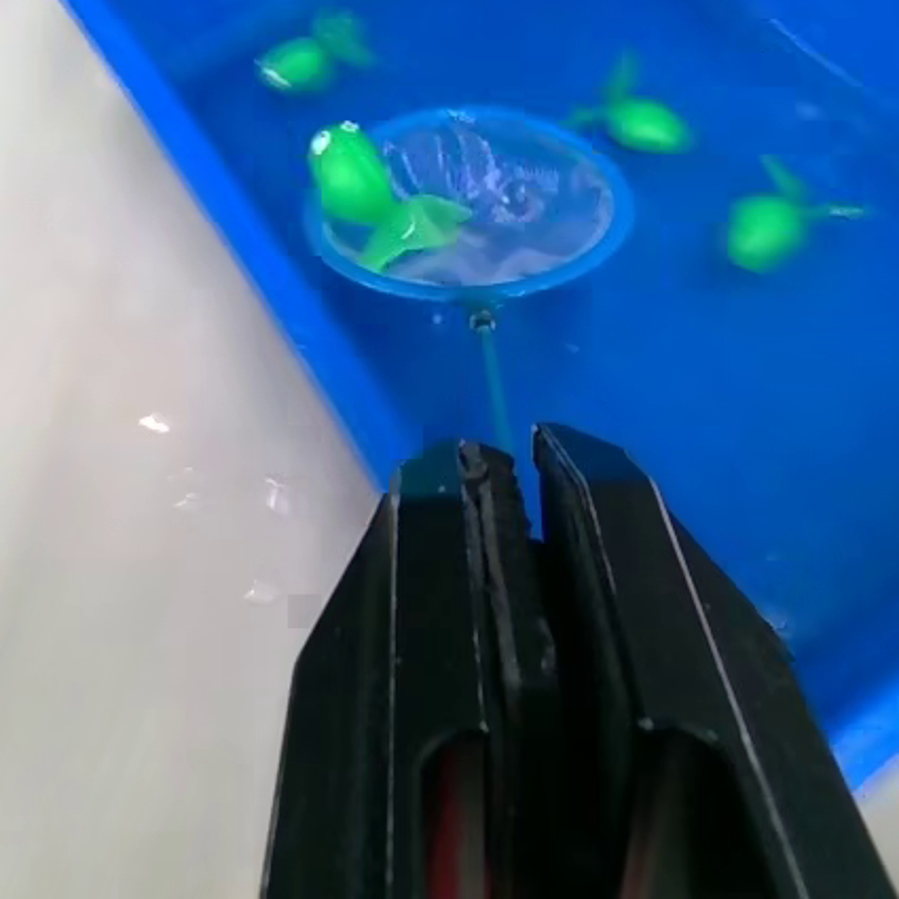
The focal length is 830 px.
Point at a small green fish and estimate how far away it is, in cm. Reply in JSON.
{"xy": [299, 64], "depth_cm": 26.9}
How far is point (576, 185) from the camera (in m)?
0.20
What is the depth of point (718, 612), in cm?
6.3
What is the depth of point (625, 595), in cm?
6.3
